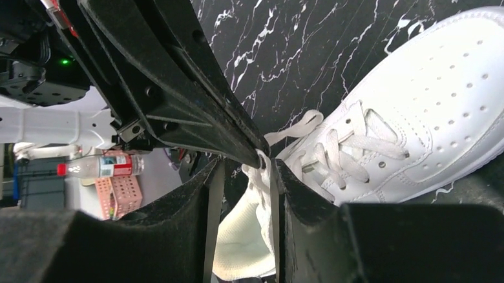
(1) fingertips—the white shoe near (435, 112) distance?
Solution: 10.7 centimeters
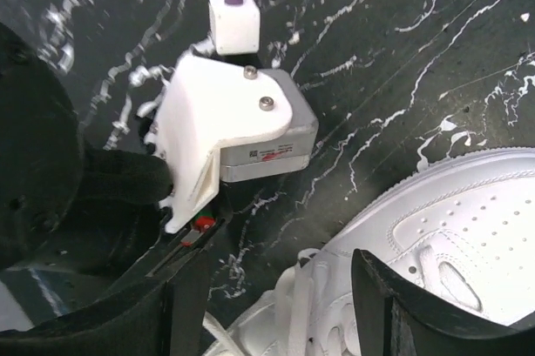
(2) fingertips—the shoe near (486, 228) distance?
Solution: 11.5 centimeters
